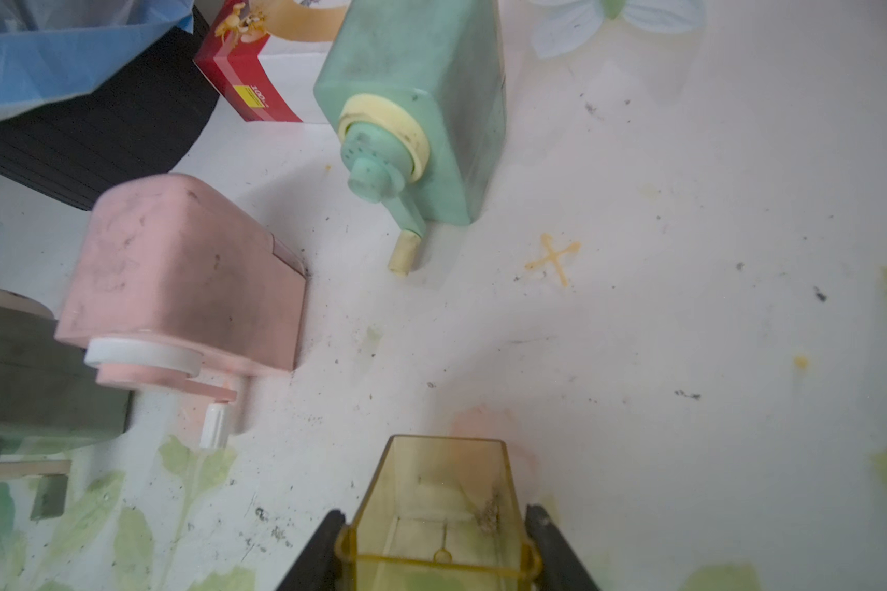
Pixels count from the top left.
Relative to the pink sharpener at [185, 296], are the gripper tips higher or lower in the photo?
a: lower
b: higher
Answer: a: lower
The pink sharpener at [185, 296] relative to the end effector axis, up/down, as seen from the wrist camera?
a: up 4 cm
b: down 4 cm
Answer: a: up 4 cm
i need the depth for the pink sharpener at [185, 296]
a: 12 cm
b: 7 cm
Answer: a: 12 cm
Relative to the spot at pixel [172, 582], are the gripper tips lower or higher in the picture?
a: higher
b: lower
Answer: a: higher
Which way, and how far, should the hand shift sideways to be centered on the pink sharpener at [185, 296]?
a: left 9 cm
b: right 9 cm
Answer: a: left 9 cm
